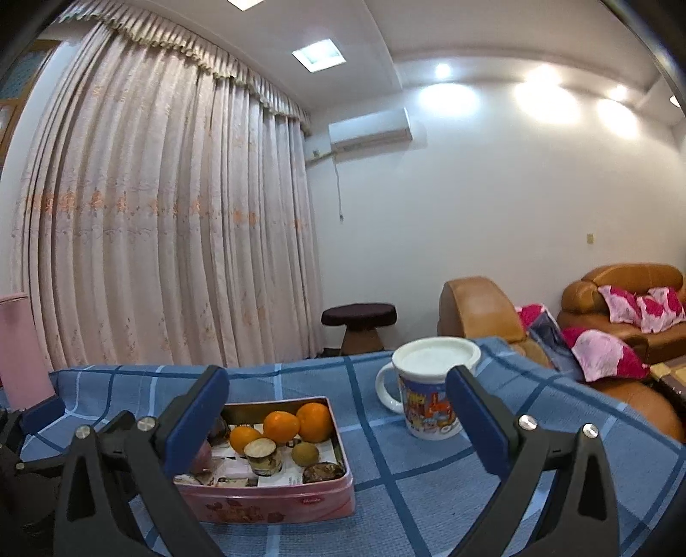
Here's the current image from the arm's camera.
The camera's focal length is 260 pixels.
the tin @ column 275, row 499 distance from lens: 0.15 m
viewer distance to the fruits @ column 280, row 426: 0.25 m
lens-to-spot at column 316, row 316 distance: 2.62 m
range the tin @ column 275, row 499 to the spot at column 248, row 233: 1.82 m
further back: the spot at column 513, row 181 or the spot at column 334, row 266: the spot at column 334, row 266
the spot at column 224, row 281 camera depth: 1.53 m
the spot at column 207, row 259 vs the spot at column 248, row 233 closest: the spot at column 207, row 259
